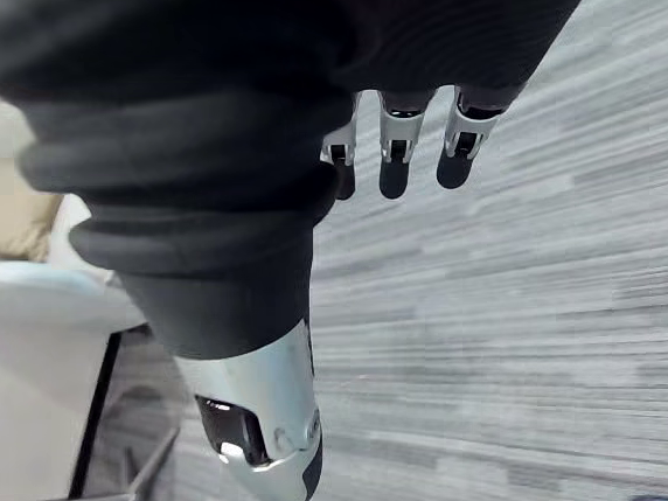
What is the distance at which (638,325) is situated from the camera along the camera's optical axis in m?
0.44

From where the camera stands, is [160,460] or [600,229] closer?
[600,229]

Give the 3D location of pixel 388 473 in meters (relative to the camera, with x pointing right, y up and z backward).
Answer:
(0.093, -0.382, -0.585)

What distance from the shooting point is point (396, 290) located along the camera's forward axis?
68.8cm

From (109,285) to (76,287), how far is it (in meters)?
0.07

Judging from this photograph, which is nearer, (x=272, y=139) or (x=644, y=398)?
(x=272, y=139)

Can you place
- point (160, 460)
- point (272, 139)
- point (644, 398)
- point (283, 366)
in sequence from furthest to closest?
point (160, 460), point (644, 398), point (283, 366), point (272, 139)

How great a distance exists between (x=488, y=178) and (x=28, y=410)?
1.62m

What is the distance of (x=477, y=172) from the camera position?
2.154 ft

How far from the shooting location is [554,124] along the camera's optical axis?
594 millimetres

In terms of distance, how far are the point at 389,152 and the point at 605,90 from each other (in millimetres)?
601

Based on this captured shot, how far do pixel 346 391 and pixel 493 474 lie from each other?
291 millimetres

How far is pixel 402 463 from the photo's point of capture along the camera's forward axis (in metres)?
0.58

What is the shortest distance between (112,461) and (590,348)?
58.08 inches

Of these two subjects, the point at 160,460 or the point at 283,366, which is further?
the point at 160,460

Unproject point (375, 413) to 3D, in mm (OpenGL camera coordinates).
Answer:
(77, -301, -635)

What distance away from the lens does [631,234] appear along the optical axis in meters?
0.48

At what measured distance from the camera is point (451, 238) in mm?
648

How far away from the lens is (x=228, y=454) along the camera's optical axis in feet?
0.26

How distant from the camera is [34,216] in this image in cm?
108.8

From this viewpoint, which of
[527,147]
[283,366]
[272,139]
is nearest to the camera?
[272,139]

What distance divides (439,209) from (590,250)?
25.9cm

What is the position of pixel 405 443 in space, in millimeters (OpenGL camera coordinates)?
(122, -328, -582)
